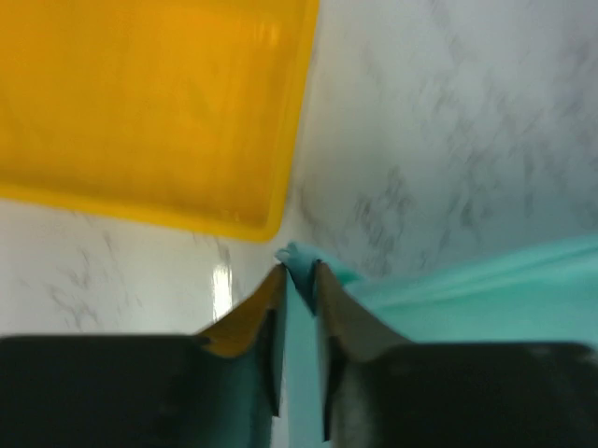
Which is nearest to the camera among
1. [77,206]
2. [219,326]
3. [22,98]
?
[219,326]

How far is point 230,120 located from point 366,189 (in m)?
0.157

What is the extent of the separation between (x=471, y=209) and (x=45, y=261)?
43.8 centimetres

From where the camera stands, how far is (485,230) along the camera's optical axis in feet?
1.282

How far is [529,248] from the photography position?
39.1 centimetres

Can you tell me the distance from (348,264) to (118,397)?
0.355 meters

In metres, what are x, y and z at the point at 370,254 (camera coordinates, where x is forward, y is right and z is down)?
(0.381, 0.069, 0.030)

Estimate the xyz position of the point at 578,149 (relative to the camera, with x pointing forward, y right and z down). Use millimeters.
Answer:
(402, 305, -84)

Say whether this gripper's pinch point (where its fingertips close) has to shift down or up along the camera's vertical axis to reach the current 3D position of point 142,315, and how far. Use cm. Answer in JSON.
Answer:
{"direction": "down", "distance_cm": 7.1}

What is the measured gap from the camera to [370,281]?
379mm

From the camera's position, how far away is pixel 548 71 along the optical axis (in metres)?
0.401

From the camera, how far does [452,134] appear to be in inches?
15.38

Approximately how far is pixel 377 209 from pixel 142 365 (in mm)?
363

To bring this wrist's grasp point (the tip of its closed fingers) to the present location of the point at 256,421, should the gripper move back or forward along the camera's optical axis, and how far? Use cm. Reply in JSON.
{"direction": "back", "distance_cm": 8.2}

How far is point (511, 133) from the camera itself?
39.6 centimetres

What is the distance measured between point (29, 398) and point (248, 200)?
0.344 metres

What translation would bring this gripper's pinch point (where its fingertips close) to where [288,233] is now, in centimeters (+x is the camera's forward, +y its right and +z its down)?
(22.6, -1.5, -1.0)

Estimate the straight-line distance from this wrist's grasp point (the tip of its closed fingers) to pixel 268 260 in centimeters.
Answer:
22.7

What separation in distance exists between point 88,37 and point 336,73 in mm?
253

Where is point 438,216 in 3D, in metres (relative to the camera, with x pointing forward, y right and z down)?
(0.388, 0.143, -0.010)

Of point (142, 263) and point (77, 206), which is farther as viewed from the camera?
point (142, 263)

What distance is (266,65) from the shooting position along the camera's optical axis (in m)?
0.373

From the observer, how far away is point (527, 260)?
38.6 centimetres

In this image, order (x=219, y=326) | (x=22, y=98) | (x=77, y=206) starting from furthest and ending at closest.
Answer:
(x=22, y=98)
(x=77, y=206)
(x=219, y=326)

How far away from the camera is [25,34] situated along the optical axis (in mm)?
357

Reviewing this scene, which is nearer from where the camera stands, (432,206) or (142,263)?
(142,263)
